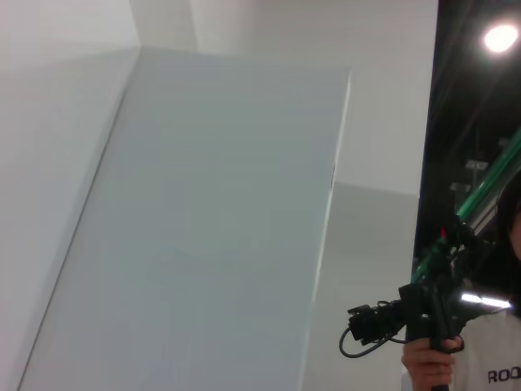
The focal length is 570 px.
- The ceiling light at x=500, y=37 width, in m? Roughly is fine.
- 0.18 metres
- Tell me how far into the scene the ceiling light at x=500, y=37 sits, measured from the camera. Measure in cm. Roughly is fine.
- 326 centimetres
